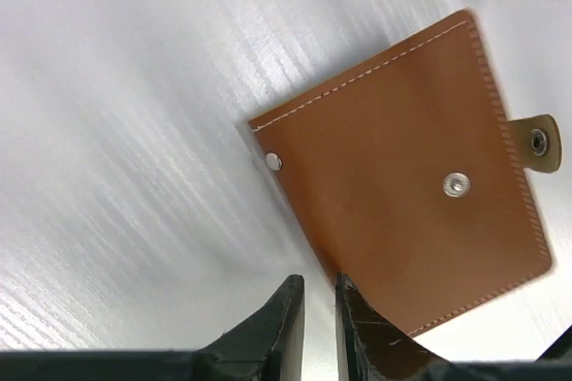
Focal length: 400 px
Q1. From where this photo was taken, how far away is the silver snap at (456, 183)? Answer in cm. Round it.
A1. Roughly 15 centimetres.

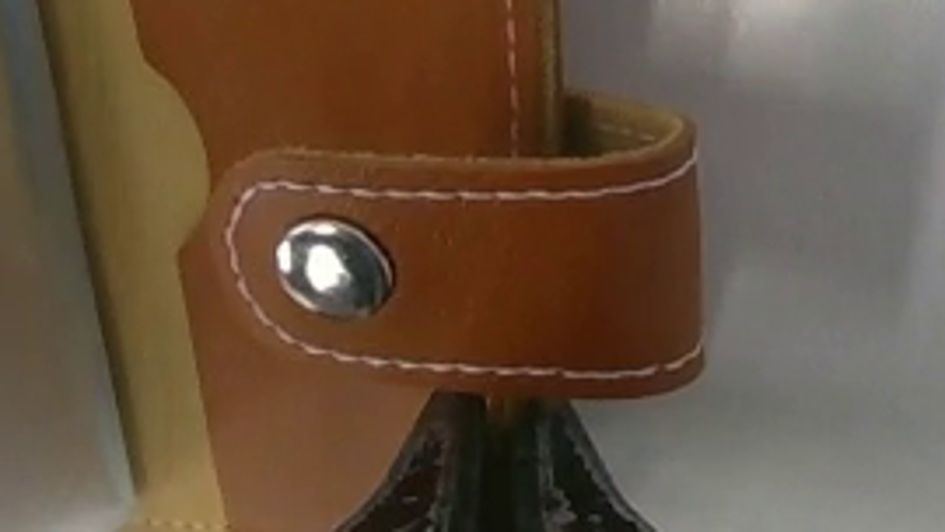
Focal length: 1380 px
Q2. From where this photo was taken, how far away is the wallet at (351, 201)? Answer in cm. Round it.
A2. Roughly 12 centimetres.

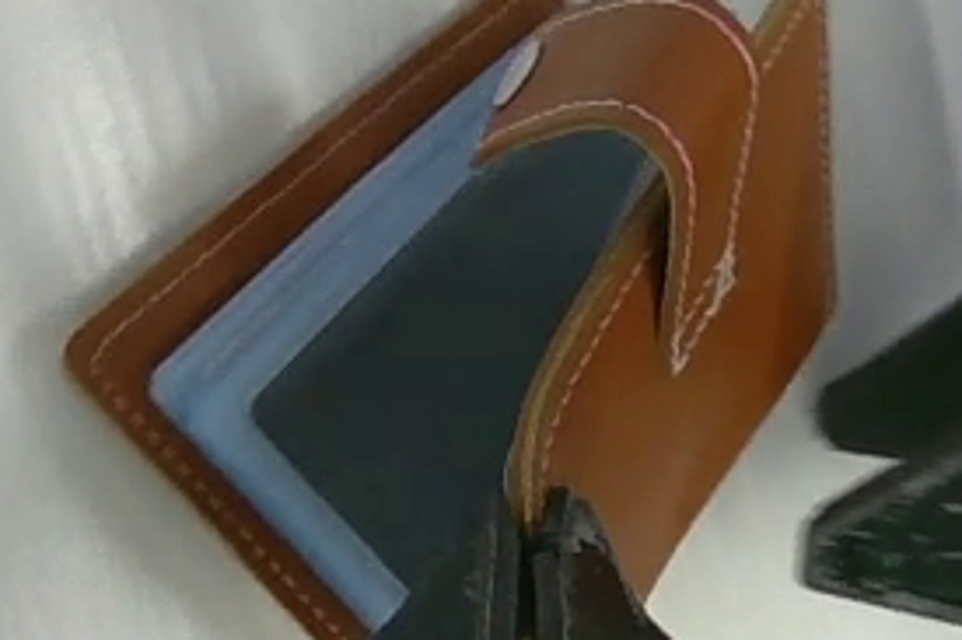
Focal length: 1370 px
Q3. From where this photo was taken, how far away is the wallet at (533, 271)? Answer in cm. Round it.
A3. Roughly 21 centimetres.

